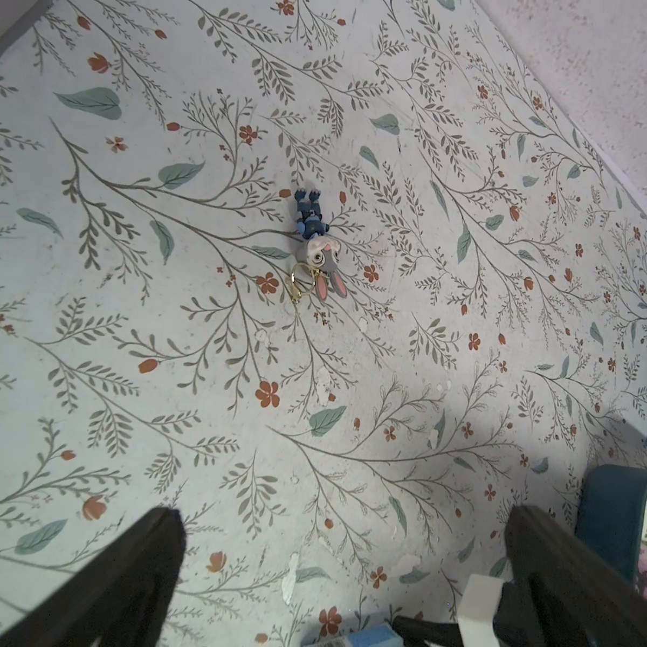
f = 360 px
Input: how far do I still have to push forward to be even with the rabbit keychain located at (318, 247)
[cm]
Output: 19.8 centimeters
Input: sideways move needed to align with the dark teal storage box located at (606, 504)? [cm]
Output: 26.7 centimeters to the right
Input: Operator question: is the rabbit keychain located at (318, 247) on the right of the gripper? Reply YES or NO.
Output: NO
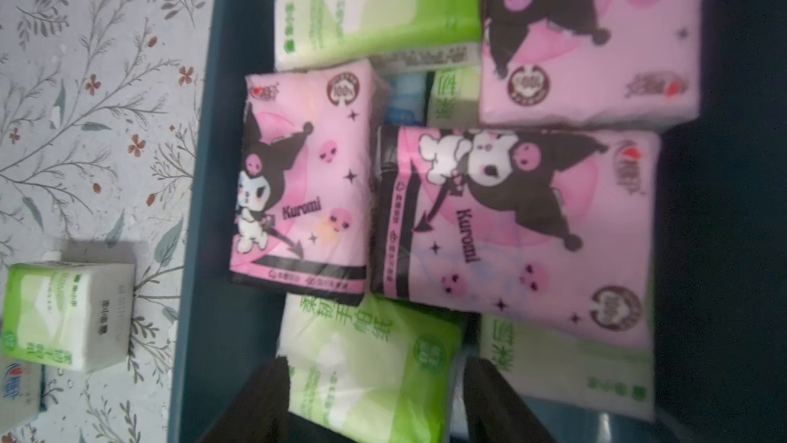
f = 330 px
Input: how far do I still have to push forward to be even with the green pack
[cm]
Output: 1.7 centimeters
Input: sideways move needed to align with the green pack? [cm]
Output: 0.3 centimeters to the left
